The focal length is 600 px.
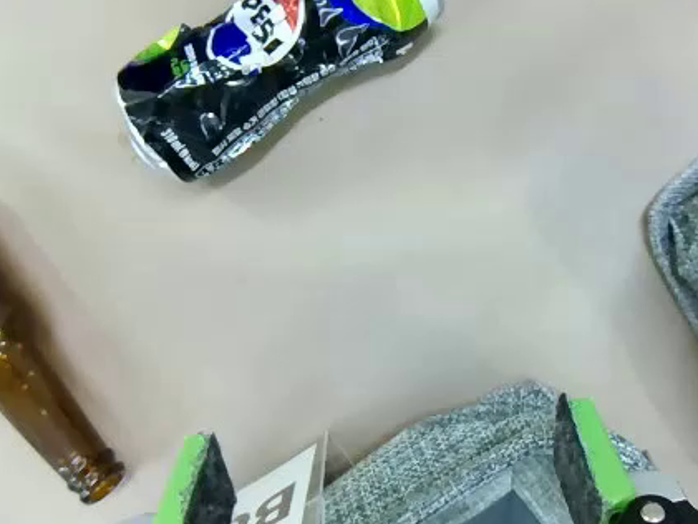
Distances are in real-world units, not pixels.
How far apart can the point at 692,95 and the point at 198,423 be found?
26.5 cm

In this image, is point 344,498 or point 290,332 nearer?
point 344,498

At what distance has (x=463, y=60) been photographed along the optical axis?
252mm

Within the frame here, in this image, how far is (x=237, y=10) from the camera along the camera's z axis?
223 millimetres

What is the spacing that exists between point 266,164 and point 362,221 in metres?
0.05

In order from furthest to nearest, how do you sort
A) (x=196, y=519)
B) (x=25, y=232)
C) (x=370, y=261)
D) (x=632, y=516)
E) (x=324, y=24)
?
(x=25, y=232) → (x=370, y=261) → (x=324, y=24) → (x=196, y=519) → (x=632, y=516)

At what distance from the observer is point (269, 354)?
252 mm

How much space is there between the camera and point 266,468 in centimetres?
24.7

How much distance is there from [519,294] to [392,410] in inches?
2.77

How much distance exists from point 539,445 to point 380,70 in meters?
0.17

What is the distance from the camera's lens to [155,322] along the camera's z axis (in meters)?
0.26

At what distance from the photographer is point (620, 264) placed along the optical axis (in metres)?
0.23

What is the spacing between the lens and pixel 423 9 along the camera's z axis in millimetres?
221

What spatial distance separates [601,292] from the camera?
0.757 feet

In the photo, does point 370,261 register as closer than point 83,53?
Yes

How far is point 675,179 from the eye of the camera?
0.749ft

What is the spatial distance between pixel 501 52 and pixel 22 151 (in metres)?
0.25

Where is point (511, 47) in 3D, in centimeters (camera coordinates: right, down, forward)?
(7.1, -9.5, 24.8)

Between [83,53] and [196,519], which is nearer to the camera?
[196,519]

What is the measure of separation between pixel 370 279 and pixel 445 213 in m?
0.04

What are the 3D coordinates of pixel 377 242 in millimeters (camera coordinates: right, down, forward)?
(12, -8, 249)

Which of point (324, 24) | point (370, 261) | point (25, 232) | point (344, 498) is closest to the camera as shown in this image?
point (344, 498)

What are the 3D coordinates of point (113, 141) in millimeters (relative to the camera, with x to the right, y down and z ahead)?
(-116, -59, 278)
